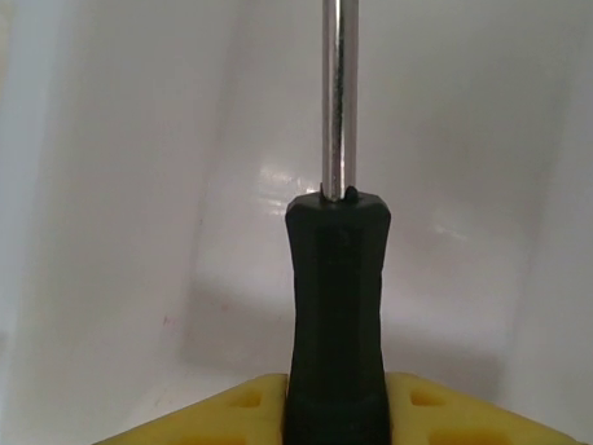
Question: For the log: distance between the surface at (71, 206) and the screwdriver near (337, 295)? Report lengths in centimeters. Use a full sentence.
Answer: In the real scene, the surface at (71, 206) and the screwdriver near (337, 295) are separated by 11.9 cm, point to point.

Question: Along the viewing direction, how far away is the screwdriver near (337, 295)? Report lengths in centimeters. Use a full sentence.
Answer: The screwdriver near (337, 295) lies at roughly 7.3 cm from the camera.

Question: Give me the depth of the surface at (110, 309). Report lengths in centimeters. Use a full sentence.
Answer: The range from the camera to the surface at (110, 309) is 16.5 cm.

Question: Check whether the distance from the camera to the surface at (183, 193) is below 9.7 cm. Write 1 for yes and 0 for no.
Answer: 0

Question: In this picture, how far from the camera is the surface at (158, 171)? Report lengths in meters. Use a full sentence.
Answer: The range from the camera to the surface at (158, 171) is 0.159 m.

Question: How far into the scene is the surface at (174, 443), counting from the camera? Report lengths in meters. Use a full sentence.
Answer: From the lens, the surface at (174, 443) is about 0.071 m away.

